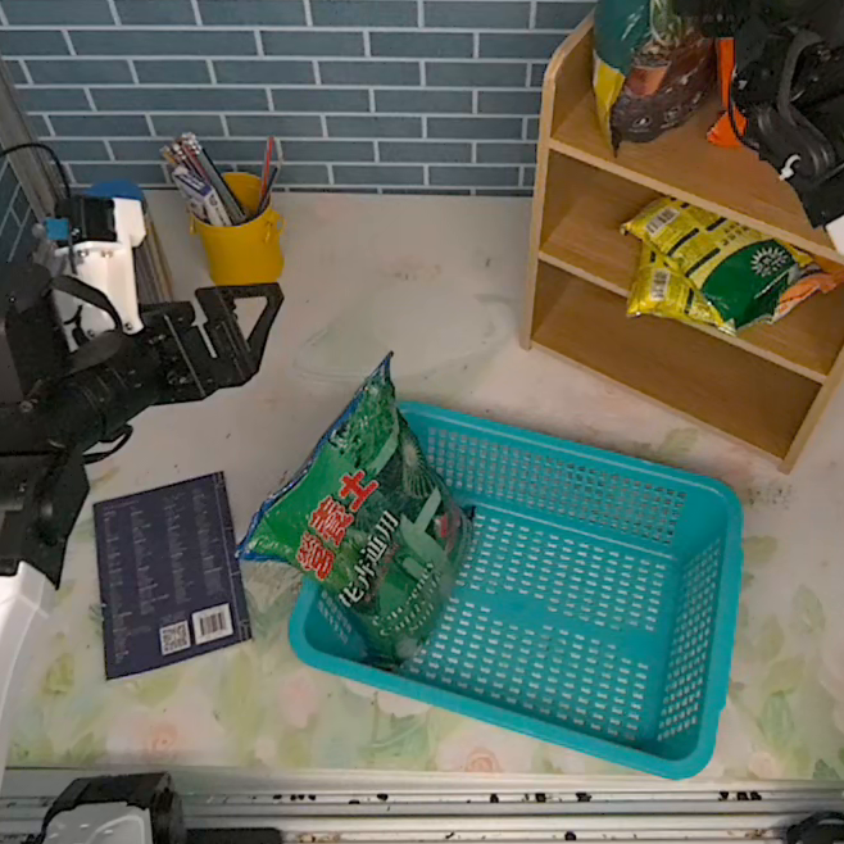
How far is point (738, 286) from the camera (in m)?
0.88
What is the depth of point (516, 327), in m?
1.11
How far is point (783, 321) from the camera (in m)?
0.88
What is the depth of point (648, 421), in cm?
103.3
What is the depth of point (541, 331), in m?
1.08
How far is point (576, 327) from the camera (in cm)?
108.8
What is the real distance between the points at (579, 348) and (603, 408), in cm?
7.4
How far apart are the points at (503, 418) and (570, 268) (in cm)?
19.3
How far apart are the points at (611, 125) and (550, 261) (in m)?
0.21
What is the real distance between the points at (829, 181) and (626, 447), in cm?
54.0
